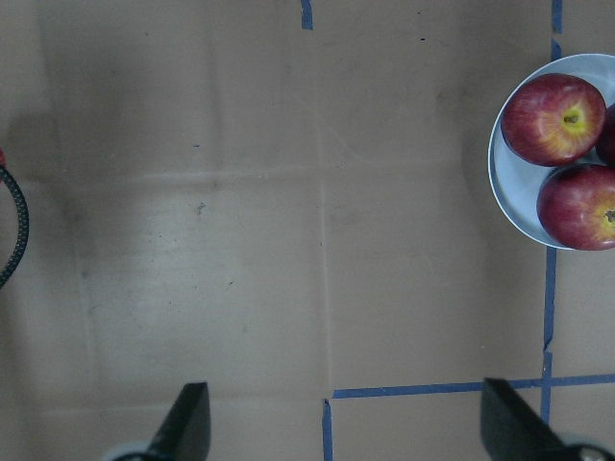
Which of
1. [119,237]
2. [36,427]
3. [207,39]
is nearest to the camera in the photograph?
[207,39]

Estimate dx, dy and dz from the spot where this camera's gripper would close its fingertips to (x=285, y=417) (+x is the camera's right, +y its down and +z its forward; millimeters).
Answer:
(-37, 144, 321)

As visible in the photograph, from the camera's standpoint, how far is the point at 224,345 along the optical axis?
1.535 ft

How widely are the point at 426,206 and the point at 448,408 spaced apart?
221 millimetres

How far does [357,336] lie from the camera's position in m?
0.47

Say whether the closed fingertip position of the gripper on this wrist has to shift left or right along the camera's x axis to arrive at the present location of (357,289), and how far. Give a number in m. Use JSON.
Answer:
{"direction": "right", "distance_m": 0.038}

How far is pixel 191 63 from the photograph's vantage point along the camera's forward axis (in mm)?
424

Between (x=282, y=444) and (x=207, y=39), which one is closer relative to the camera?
(x=207, y=39)

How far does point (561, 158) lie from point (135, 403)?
1.574 ft

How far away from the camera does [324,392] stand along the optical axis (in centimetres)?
47.6

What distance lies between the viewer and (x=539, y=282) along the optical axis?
1.505 ft

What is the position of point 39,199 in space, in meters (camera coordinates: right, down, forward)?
(-0.268, -0.031, 0.442)

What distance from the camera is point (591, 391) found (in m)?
0.48

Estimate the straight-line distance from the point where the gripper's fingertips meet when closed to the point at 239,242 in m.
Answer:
0.31

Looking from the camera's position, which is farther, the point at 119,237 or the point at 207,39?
the point at 119,237

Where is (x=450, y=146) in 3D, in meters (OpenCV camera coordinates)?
(0.137, -0.082, 0.437)

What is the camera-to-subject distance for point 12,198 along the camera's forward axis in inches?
17.40

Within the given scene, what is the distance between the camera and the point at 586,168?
39.7 cm

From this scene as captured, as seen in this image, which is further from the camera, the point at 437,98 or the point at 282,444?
the point at 282,444

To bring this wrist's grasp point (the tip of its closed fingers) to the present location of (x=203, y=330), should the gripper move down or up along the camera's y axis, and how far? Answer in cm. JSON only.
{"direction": "down", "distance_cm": 4.7}

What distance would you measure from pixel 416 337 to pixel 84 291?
347mm

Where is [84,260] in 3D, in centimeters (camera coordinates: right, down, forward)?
(-22.8, 3.1, 45.3)

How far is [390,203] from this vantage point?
1.462 ft

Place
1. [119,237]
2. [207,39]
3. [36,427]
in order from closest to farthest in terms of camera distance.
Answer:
1. [207,39]
2. [119,237]
3. [36,427]

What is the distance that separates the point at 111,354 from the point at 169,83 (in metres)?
0.28

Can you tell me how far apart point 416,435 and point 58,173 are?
18.13 inches

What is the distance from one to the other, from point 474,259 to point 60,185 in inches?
16.56
